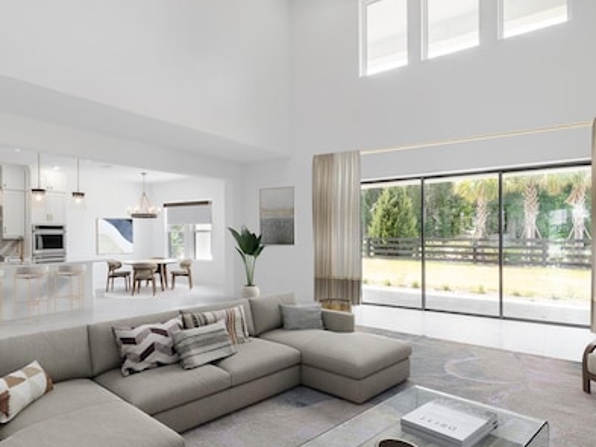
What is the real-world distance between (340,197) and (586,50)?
359cm

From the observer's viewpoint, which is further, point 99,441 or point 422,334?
point 422,334

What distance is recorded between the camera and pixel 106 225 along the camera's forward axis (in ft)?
36.0

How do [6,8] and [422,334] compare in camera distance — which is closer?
[6,8]

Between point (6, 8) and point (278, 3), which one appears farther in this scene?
point (278, 3)

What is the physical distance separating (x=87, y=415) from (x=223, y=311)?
5.23 ft

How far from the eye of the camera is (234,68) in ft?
20.8

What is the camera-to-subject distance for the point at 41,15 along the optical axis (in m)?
3.91

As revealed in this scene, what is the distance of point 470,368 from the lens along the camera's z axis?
163 inches

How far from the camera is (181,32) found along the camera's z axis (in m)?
5.46

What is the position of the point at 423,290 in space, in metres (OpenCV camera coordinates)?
(2.05, 1.12, 6.87)

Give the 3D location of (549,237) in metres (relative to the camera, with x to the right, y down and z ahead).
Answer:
(3.58, 0.21, 6.12)

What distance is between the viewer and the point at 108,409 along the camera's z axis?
7.02 ft

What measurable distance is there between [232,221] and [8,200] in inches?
192

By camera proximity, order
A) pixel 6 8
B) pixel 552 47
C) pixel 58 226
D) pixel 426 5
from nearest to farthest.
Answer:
pixel 6 8, pixel 552 47, pixel 426 5, pixel 58 226

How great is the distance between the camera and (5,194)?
26.6 feet

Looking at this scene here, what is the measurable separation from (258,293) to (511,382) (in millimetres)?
4494

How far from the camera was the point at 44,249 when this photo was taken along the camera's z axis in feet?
29.0

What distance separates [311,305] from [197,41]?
4.07 m

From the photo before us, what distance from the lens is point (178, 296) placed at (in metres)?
8.58

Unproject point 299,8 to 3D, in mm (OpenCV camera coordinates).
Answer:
(-13, -3916, 7510)

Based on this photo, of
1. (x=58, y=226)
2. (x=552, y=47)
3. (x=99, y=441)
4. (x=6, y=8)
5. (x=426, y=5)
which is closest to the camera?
(x=99, y=441)

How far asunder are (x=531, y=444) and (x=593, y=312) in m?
3.57
